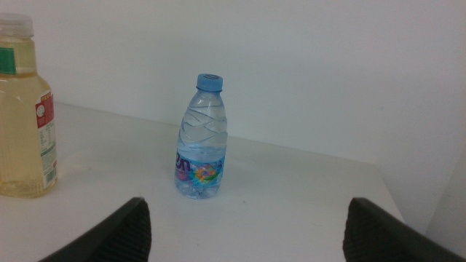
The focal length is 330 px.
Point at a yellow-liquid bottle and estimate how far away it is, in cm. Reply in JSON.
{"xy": [28, 149], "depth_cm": 37.9}
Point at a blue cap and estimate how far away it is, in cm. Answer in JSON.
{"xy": [209, 81], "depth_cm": 40.7}
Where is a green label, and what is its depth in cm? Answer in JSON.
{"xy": [7, 52], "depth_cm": 33.5}
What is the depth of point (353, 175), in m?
0.617
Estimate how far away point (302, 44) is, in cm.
59.8
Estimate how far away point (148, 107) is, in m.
0.685
